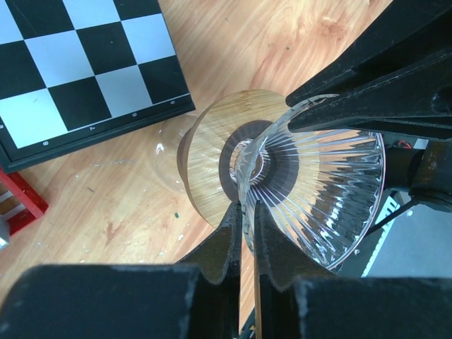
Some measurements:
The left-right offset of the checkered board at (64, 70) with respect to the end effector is 145 mm to the left.
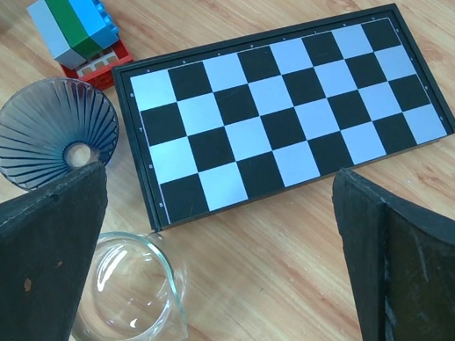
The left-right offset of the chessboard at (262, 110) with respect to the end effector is 32 mm to the right.
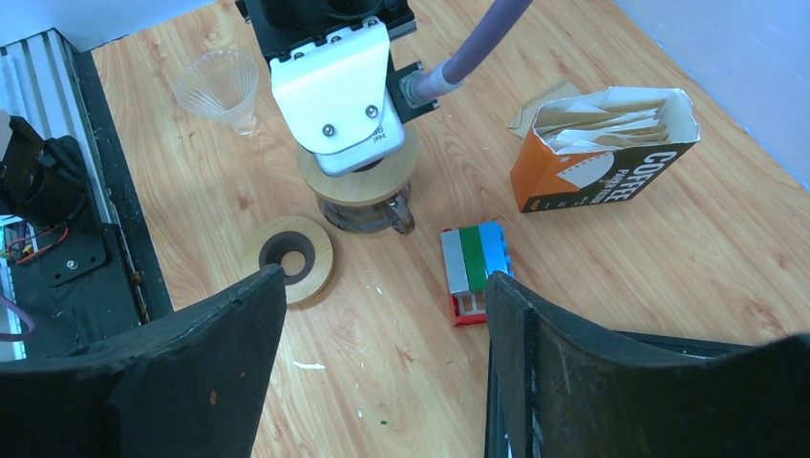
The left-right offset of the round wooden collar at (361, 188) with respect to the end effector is 31 mm to the left.
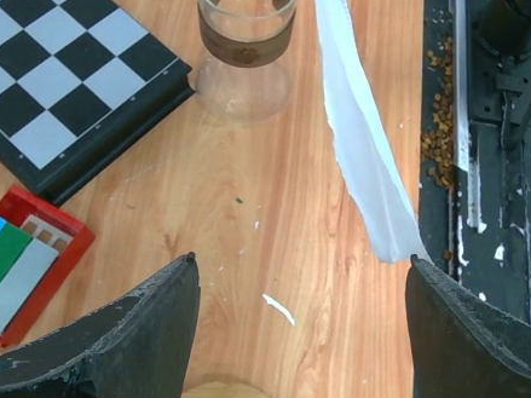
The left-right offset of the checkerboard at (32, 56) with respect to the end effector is 222 mm to the left.
